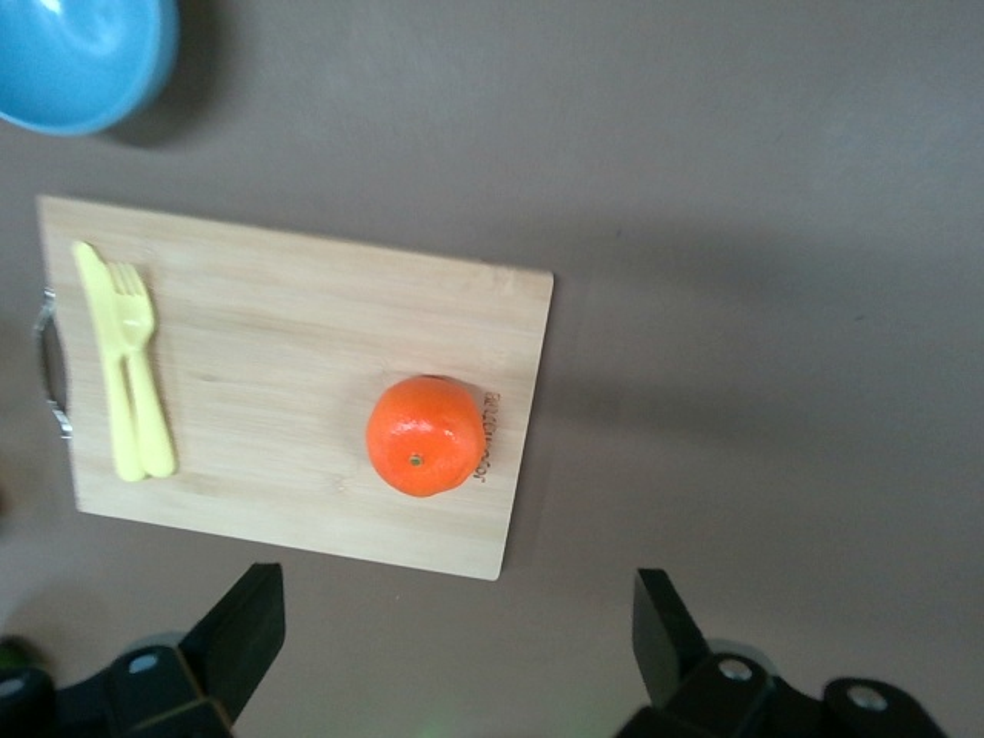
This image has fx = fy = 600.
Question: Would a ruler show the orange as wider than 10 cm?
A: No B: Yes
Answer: A

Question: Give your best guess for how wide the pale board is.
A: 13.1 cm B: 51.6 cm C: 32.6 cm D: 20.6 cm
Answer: C

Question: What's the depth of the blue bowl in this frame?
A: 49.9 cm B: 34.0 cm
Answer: B

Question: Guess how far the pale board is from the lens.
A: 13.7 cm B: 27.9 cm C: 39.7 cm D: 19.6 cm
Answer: C

